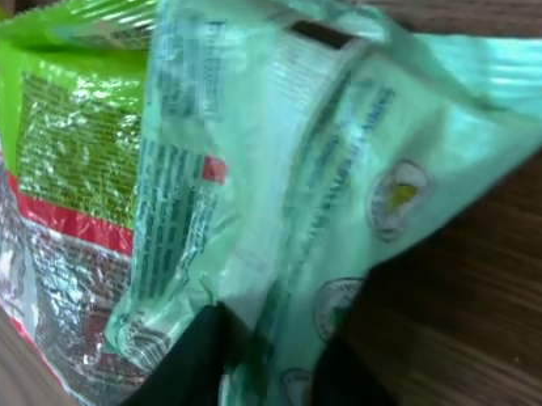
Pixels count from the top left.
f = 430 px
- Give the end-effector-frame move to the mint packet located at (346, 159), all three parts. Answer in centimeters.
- right 1.2 centimeters, up 4.7 centimeters, back 1.5 centimeters
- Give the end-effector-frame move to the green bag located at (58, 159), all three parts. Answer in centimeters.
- left 6.3 centimeters, up 2.0 centimeters, forward 4.7 centimeters
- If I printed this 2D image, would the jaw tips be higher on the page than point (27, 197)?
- no
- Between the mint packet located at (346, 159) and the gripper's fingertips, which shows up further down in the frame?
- the gripper's fingertips
